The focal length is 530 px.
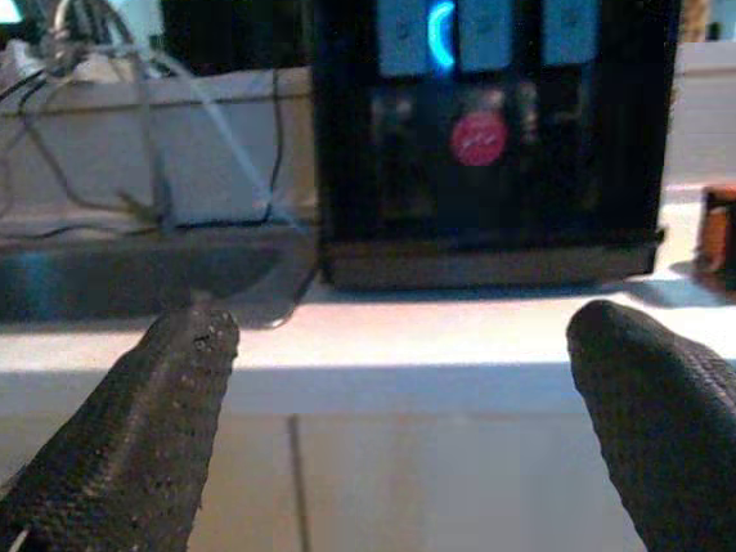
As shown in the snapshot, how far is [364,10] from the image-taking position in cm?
41.7

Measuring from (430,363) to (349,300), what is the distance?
142 mm

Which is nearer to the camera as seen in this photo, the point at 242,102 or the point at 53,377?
the point at 53,377

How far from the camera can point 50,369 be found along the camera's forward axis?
0.334 metres

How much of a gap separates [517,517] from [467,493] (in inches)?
1.56

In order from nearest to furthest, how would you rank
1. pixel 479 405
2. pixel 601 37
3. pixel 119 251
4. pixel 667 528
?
pixel 667 528 < pixel 479 405 < pixel 601 37 < pixel 119 251

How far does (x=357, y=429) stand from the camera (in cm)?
33.9

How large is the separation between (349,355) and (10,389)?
225mm

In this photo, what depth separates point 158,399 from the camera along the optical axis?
0.070m

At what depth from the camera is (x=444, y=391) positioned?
321 mm

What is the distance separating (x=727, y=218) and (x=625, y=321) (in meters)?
0.393

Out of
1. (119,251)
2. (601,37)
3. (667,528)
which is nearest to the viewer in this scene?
(667,528)

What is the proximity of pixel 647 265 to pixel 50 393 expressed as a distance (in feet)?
1.498

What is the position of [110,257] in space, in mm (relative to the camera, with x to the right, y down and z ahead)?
(-359, -25, 716)

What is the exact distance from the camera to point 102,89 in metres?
0.738

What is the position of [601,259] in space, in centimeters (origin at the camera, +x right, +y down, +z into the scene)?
(19.0, -1.4, 42.7)

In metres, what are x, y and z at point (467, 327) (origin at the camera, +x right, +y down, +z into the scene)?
(0.072, 0.037, 0.376)

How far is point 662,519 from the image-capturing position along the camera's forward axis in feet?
0.238

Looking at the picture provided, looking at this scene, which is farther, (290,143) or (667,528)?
(290,143)

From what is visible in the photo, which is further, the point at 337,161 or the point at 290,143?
the point at 290,143

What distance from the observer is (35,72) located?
2.440ft

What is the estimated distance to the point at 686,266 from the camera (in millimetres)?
492

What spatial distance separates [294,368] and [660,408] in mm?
268
